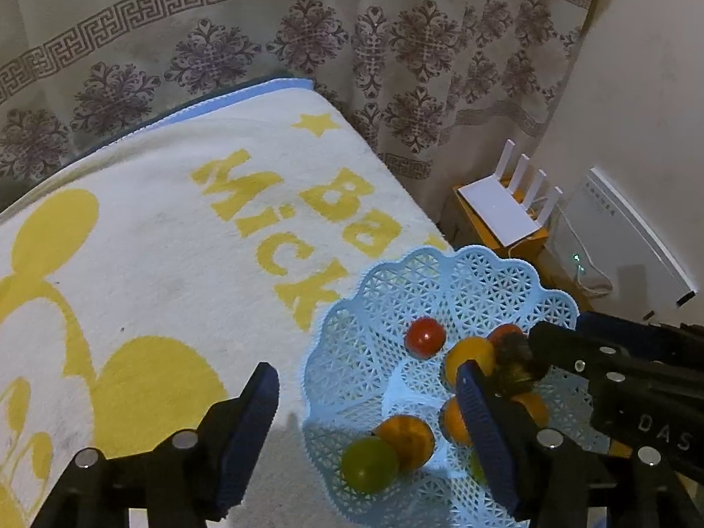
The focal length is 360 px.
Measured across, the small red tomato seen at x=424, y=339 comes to 2.8 cm.
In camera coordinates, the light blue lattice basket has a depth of 24.1 cm.
